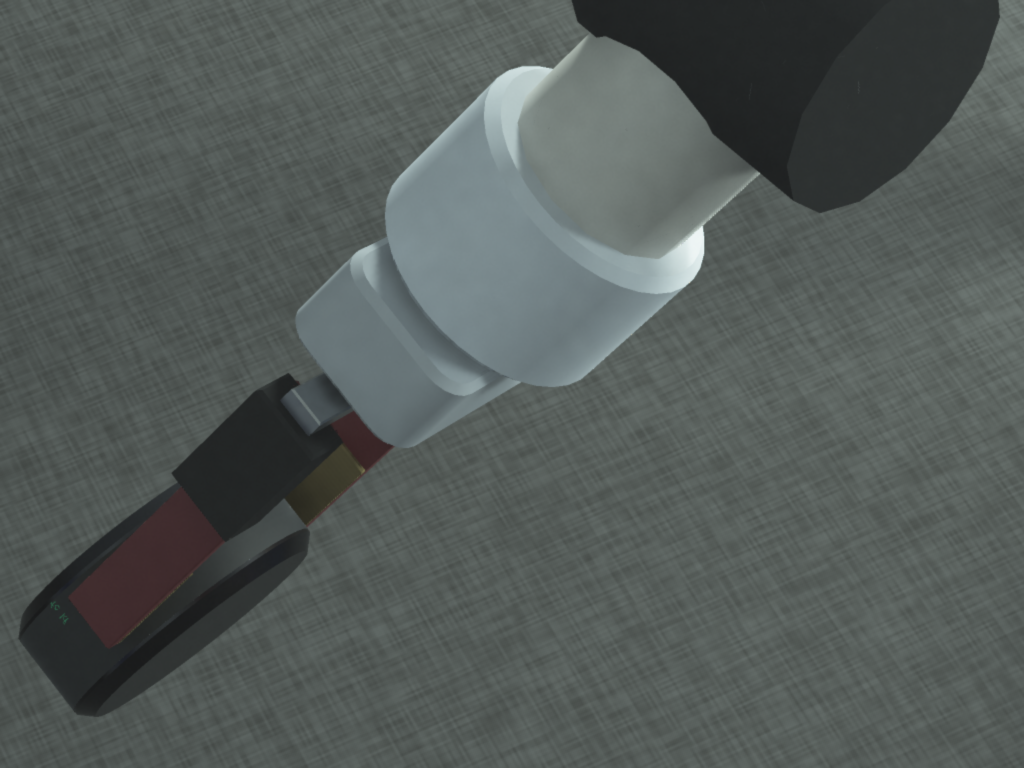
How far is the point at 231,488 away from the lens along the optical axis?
2.847 ft

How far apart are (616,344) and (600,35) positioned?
0.085 m

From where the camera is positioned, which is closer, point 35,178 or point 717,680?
point 717,680

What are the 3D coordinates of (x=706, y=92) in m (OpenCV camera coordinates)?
(0.046, -0.069, 0.794)

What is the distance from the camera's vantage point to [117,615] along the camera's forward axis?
91.6 cm

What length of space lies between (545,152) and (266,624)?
1.457ft

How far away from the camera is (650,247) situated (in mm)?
840

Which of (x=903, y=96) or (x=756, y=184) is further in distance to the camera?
(x=756, y=184)

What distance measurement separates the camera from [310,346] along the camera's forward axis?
861 millimetres

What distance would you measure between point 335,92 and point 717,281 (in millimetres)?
185

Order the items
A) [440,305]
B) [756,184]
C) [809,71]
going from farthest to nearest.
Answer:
[756,184] → [440,305] → [809,71]

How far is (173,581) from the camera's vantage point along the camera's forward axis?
902 millimetres

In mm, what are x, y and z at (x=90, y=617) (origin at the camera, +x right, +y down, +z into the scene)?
(-116, 64, 921)

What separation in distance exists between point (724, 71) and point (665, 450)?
50.7 centimetres

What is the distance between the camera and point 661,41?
79.9 cm

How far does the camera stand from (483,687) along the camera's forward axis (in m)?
1.221

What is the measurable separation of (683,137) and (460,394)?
9.1 centimetres

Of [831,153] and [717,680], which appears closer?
[831,153]

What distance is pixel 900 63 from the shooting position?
0.790 metres

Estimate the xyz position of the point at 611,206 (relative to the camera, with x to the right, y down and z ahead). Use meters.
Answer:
(0.024, -0.044, 0.827)

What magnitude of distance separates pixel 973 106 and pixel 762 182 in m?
0.097

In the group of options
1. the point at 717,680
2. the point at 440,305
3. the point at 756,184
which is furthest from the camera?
the point at 756,184

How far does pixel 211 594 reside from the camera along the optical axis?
93.0 cm
